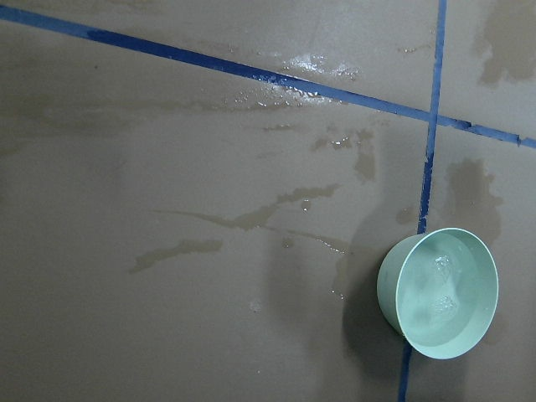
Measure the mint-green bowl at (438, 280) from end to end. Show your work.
True size ≈ 11.4 cm
Opposite edges: (425, 234), (454, 356)
Apparent size = √((454 - 425)² + (356 - 234)²) = 125 px
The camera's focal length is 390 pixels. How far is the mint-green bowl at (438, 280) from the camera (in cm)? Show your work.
Distance from the camera = focal length · true size / apparent size = 390 · 11.4 / 125 = 35.6 cm
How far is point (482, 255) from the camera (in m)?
0.376
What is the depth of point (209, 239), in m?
0.321
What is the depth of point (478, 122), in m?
0.423
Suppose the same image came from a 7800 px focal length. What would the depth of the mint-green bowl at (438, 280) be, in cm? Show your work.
Distance from the camera = focal length · true size / apparent size = 7800 · 11.4 / 125 = 711.4 cm
